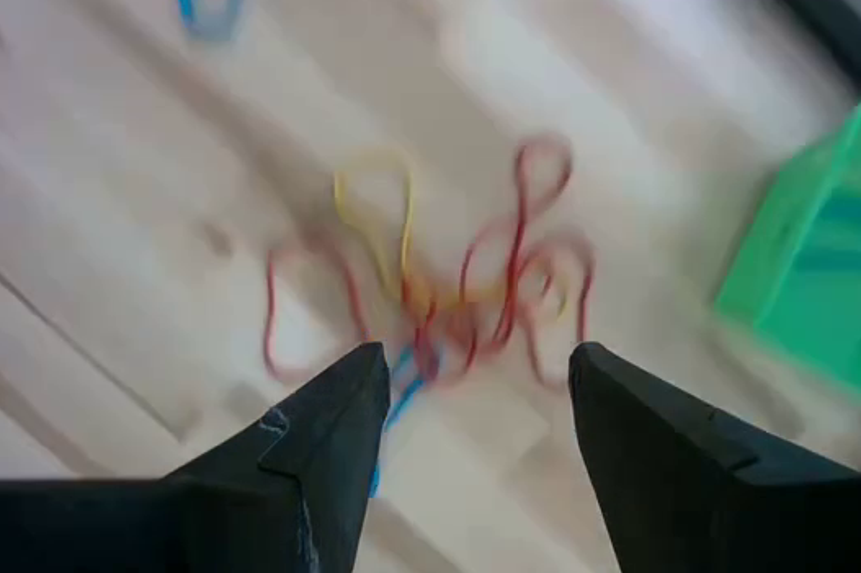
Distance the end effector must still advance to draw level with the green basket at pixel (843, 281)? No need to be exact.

16 centimeters.

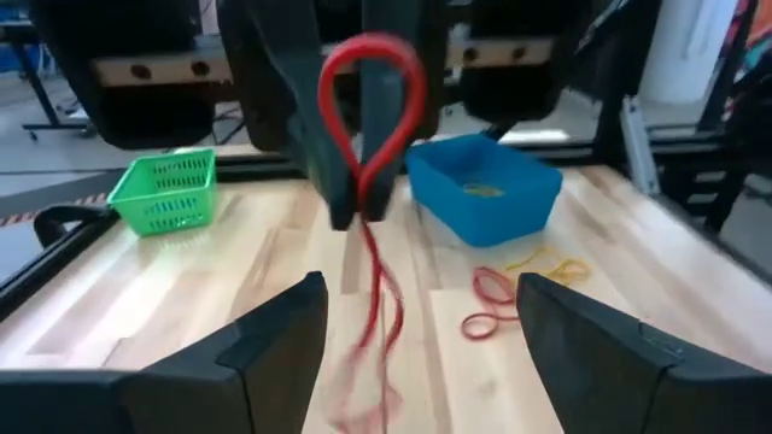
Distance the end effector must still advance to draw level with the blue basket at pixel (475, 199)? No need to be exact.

29 centimeters.

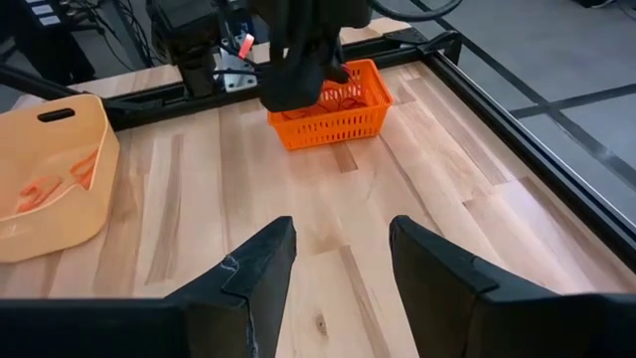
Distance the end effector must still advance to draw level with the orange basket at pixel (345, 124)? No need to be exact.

30 centimeters.

